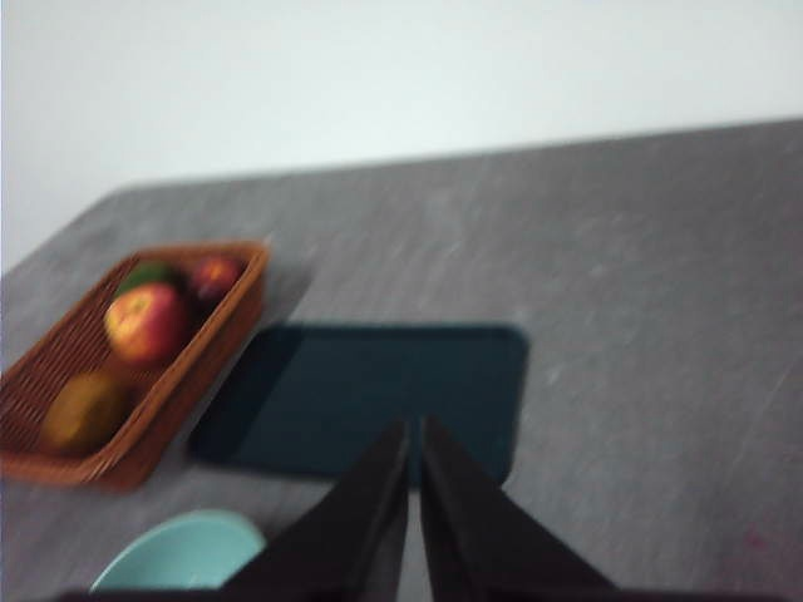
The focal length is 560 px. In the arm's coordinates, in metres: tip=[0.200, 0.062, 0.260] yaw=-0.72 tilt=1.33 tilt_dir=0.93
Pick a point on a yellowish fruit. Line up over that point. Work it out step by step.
Yellowish fruit: pixel (83, 411)
Going straight down, the gripper lands: below the image
Gap right in the image ≈ -0.329 m
Gap up in the image ≈ 0.241 m
Image right, in the arm's axes = (cos(yaw), sin(yaw)) = (cos(-0.72), sin(-0.72)) = (0.752, -0.659)
Image up, in the arm's axes = (-sin(yaw), cos(yaw)) = (0.659, 0.752)
Move = gap right × image right + gap up × image up = -0.329 × (0.752, -0.659) + 0.241 × (0.659, 0.752) = (-0.089, 0.398) m
Goal = tip + move = (0.200, 0.062) + (-0.089, 0.398) = (0.111, 0.460) m
Distance to move = √((-0.089)² + 0.398²) = 0.408 m
Already lined up (within 0.02 m)? 0.408 ≥ 0.02, so no
